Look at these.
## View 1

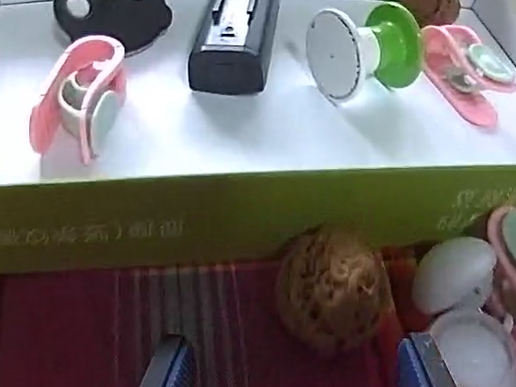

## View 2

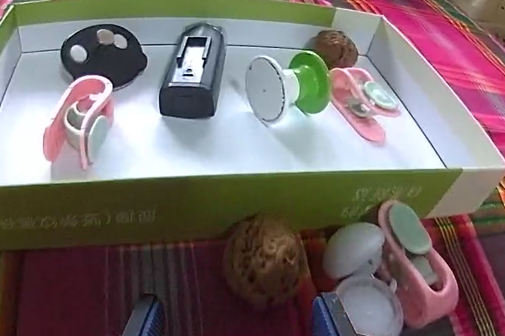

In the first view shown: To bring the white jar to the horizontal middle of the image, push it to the left.
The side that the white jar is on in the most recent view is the right.
